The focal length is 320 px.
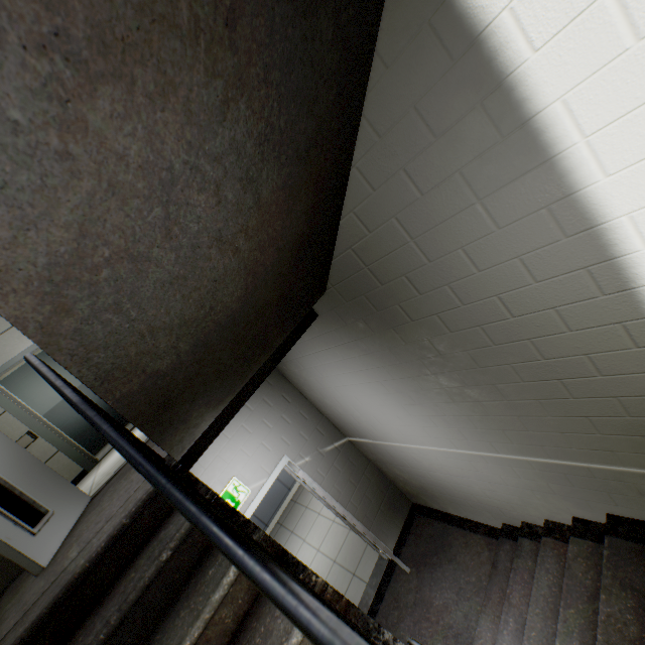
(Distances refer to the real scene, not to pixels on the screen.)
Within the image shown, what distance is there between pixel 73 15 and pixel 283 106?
0.61 meters

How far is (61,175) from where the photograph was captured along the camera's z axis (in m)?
0.58

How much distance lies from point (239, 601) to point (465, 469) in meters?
2.65

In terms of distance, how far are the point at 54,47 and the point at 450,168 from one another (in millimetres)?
1382

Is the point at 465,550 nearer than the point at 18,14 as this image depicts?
No

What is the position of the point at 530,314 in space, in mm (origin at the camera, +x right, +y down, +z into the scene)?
(1096, -40, 1698)

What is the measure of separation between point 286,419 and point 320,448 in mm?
635

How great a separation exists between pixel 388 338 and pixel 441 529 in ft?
10.8

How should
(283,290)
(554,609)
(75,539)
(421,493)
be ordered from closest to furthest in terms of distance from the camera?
(283,290), (75,539), (554,609), (421,493)

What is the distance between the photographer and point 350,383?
336 centimetres

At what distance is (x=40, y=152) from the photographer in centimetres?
54

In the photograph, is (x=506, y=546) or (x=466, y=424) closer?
(x=466, y=424)

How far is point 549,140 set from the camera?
1.18 meters

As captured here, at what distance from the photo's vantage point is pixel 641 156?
3.55 ft

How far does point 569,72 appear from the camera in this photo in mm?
1041

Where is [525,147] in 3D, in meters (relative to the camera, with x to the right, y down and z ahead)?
(0.78, -0.67, 1.24)

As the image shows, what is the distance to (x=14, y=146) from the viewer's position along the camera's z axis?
0.51 meters

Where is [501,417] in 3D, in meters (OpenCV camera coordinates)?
(1.33, 0.71, 2.39)

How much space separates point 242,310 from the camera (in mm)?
1474

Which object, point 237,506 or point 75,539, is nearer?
point 75,539

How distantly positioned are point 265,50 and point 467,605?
4805 millimetres

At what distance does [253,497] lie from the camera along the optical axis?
3693 mm

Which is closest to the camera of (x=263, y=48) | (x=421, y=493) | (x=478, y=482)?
(x=263, y=48)
